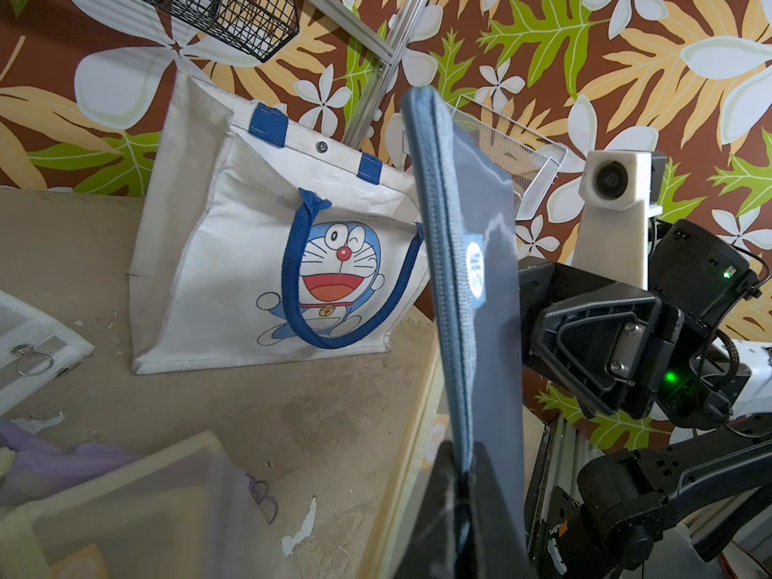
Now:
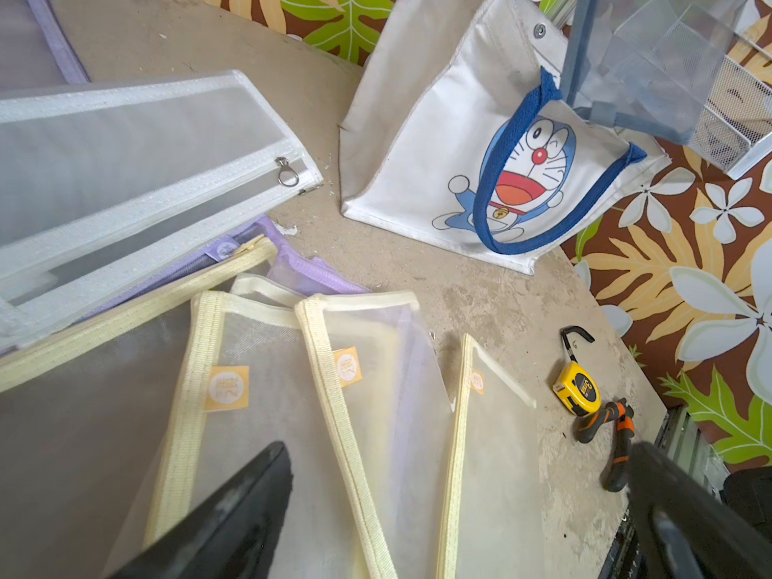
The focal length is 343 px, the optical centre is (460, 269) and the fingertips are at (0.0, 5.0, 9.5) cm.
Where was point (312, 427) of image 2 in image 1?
out of view
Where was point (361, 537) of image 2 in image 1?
out of view
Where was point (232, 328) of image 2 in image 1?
out of view
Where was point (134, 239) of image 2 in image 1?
out of view
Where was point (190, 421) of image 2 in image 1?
out of view
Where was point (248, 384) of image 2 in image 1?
out of view
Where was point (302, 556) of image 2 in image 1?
out of view
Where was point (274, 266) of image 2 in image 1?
[6, 483]
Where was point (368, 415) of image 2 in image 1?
out of view
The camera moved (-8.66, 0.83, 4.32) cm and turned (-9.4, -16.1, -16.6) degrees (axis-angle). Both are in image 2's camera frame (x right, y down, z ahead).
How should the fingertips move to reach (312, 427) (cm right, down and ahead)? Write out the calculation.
In image 1: out of view, so can't triangulate
Depth by eye ≈ 19.4 cm
Right of the camera ≈ -8.4 cm
Down from the camera ≈ 8.4 cm
Offset = (right, down, depth) - fingertips = (-8.4, 8.4, 19.4) - (0.0, 5.0, 9.5) = (-8.4, 3.4, 9.9) cm
Between the fingers? no
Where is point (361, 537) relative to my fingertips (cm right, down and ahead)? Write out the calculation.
In image 1: out of view, so can't triangulate
Depth by eye ≈ 18.4 cm
Right of the camera ≈ -5.3 cm
Down from the camera ≈ 13.5 cm
Offset = (right, down, depth) - fingertips = (-5.3, 13.5, 18.4) - (0.0, 5.0, 9.5) = (-5.3, 8.5, 8.9) cm
Between the fingers? no
